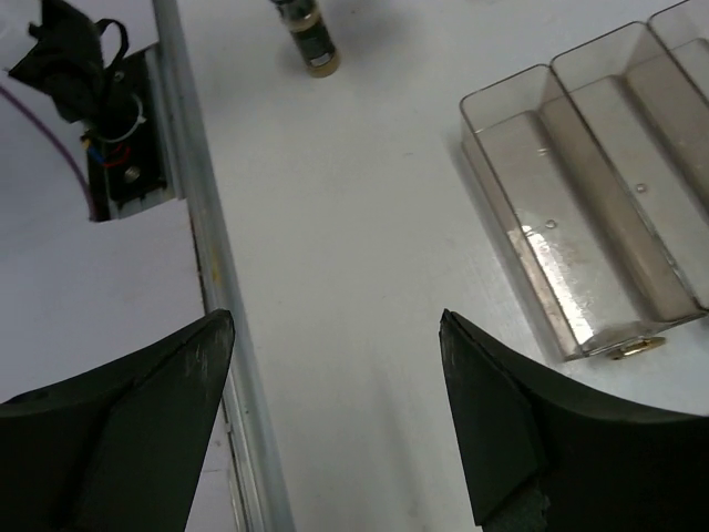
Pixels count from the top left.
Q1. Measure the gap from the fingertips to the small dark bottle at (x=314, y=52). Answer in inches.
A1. 15.3 inches

